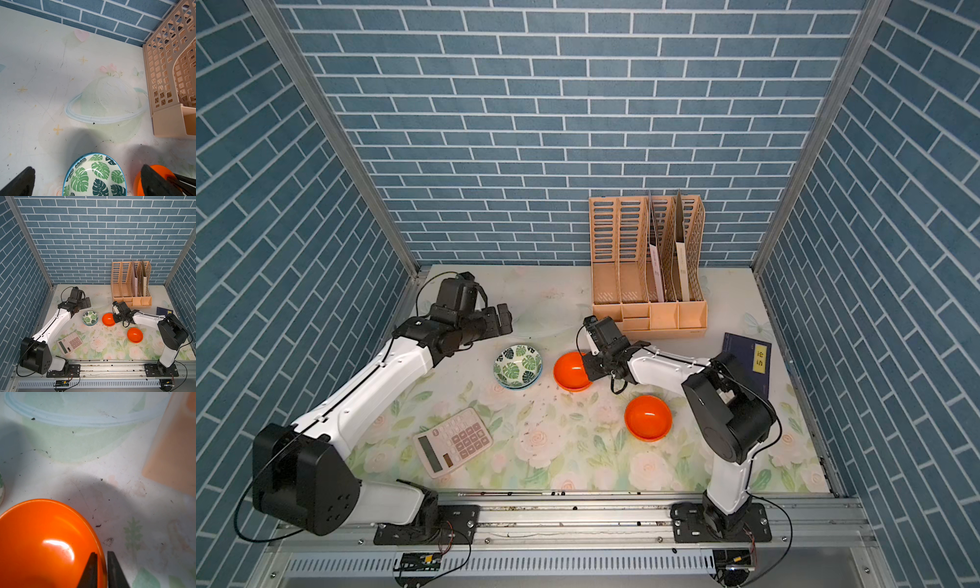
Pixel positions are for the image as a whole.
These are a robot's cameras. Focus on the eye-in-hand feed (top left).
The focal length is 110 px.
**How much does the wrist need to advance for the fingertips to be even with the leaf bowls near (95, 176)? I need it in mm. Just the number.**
87

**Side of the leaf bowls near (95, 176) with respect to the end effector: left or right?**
right

